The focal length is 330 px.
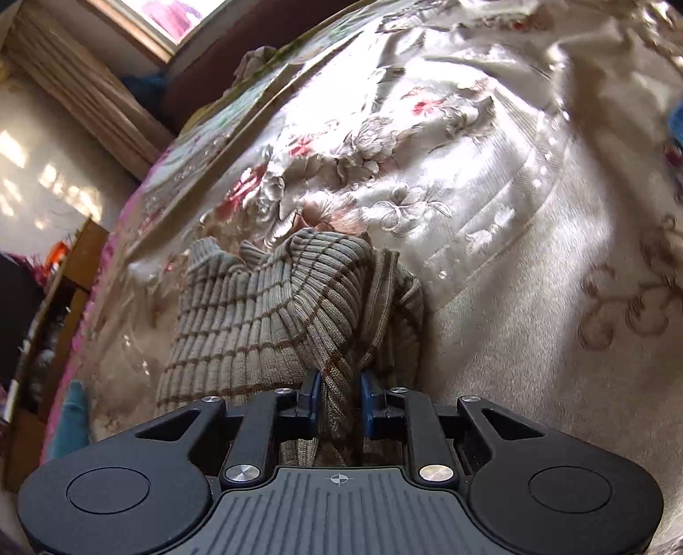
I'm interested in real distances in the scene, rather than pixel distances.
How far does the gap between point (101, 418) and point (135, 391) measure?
0.368 feet

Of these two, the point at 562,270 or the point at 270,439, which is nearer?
the point at 270,439

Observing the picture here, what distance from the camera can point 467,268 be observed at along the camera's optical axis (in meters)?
0.18

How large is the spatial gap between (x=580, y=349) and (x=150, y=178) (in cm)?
129.9

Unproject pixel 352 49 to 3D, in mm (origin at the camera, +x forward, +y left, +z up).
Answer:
(528, -21, 442)

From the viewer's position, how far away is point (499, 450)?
0.06 meters

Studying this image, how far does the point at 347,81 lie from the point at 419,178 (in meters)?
0.30

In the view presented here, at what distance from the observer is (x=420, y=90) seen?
0.30 meters

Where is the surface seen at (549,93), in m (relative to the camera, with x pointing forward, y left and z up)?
(0.184, -0.155, 0.142)

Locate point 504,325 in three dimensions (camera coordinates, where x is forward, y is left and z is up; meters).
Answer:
(0.150, -0.082, -0.023)

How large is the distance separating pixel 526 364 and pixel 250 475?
0.432 feet

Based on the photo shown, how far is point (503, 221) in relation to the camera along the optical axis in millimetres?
175

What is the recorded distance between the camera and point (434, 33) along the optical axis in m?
0.36

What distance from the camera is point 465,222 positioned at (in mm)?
194

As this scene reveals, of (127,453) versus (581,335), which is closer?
(127,453)

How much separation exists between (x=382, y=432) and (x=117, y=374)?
0.47m

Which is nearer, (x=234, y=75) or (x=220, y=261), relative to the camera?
(x=220, y=261)

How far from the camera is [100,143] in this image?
1.90 meters

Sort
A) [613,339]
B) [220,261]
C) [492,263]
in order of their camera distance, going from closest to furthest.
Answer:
[613,339]
[492,263]
[220,261]

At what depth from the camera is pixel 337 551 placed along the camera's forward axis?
3.6cm

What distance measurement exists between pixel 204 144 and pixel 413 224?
81.5 centimetres

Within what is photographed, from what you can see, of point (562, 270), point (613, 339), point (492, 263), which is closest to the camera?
point (613, 339)

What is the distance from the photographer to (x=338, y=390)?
0.13 meters
